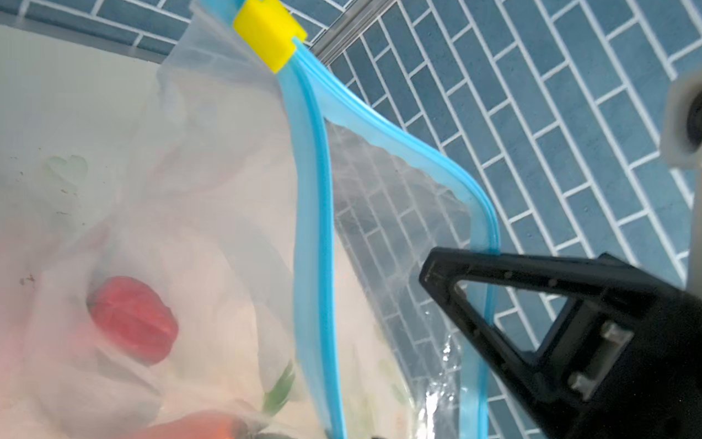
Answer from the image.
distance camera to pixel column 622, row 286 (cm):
12.8
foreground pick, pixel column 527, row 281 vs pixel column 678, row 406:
pixel column 678, row 406
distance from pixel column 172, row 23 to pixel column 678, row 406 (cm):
61.8
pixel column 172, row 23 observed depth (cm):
52.3
